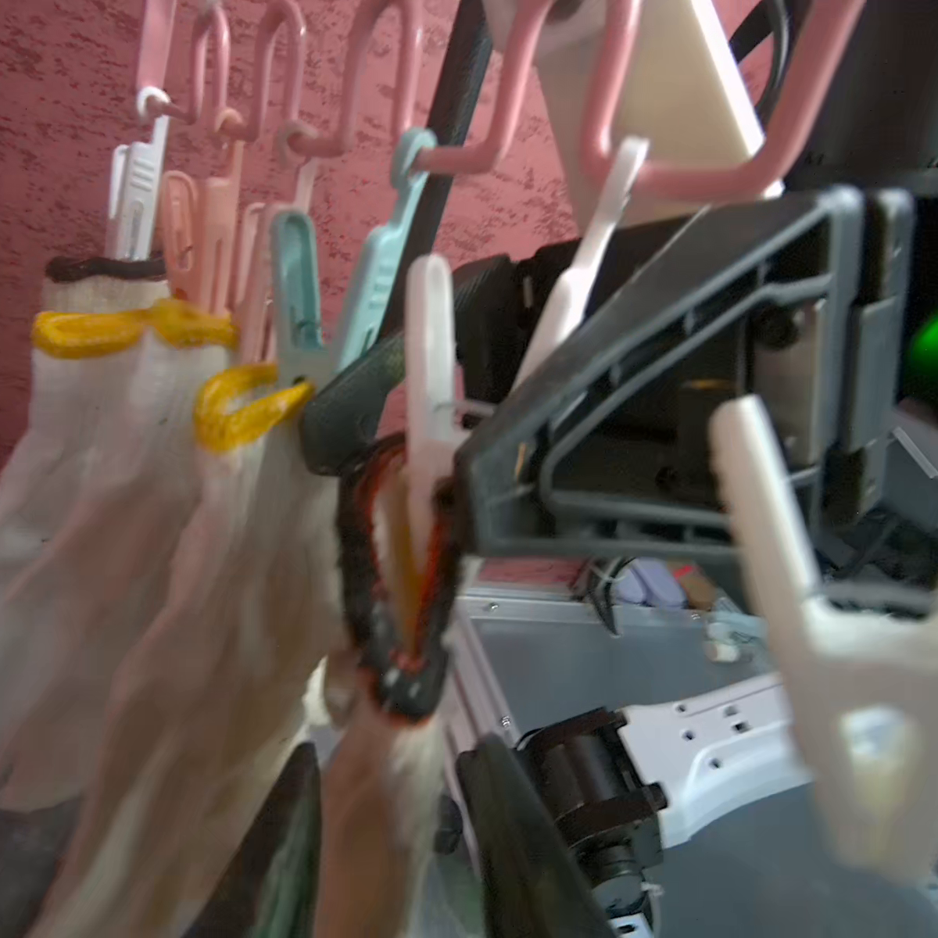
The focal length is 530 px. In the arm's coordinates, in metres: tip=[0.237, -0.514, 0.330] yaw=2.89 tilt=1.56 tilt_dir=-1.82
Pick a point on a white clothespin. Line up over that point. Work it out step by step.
White clothespin: pixel (425, 365)
Where the gripper would land: (399, 763)
Error right in the picture ≈ -0.012 m, after correcting for the viewing angle (in raw pixels, the point is right of the landing spot)
Error up in the picture ≈ 0.026 m
Picture right, in the arm's axes = (cos(yaw), sin(yaw)) = (cos(2.89), sin(2.89)) = (-0.969, 0.249)
Picture up, in the arm's axes = (-sin(yaw), cos(yaw)) = (-0.249, -0.969)
Move = error right * picture right + error up * picture up = -0.012 * (-0.969, 0.249) + 0.026 * (-0.249, -0.969) = (0.005, -0.028) m
Target = tip + move = (0.237, -0.514) + (0.005, -0.028) = (0.242, -0.542) m
Distance to move = sqrt(0.005^2 + (-0.028)^2) = 0.028 m
Lined up to begin with (within 0.02 m)? 0.028 >= 0.02, so no
